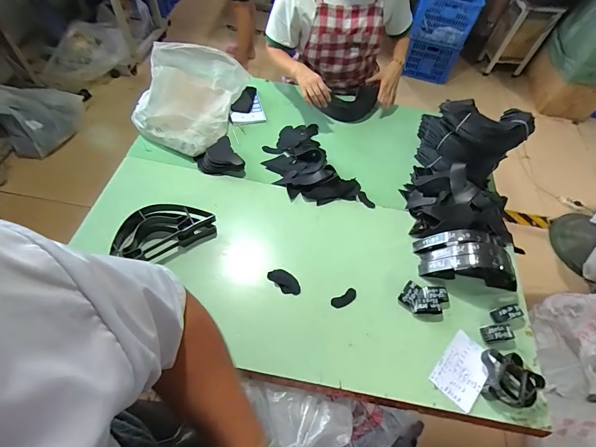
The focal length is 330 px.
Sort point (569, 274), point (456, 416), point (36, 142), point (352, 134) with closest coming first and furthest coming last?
1. point (456, 416)
2. point (352, 134)
3. point (36, 142)
4. point (569, 274)

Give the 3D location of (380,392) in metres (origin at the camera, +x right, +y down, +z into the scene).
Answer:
(0.180, 0.368, 0.714)

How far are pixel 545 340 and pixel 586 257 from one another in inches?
26.15

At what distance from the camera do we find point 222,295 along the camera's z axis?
2.622 feet

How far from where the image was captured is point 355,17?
3.499 feet

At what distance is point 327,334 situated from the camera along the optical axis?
77.7 centimetres

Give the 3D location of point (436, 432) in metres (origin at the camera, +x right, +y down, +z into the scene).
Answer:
(0.544, 0.819, 1.281)

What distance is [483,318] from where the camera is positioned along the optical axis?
0.82 m

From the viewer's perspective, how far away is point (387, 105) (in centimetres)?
124.7

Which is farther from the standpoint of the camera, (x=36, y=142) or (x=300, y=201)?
(x=36, y=142)

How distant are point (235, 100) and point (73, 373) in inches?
42.39

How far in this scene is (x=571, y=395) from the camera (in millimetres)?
1309

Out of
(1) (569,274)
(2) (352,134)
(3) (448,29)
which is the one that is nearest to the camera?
(2) (352,134)

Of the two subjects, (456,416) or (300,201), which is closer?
(456,416)

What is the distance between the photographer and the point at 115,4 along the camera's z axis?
1727 mm

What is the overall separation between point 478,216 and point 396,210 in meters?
0.22

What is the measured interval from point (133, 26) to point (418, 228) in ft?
6.47

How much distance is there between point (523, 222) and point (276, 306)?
1.80 m

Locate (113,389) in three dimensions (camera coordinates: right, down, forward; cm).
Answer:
(-10.0, 9.0, 17.7)

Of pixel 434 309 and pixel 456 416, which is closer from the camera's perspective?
pixel 456 416

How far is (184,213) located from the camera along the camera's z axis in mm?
835

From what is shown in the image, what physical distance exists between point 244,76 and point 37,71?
1372 mm

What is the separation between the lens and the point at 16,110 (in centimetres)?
147.1
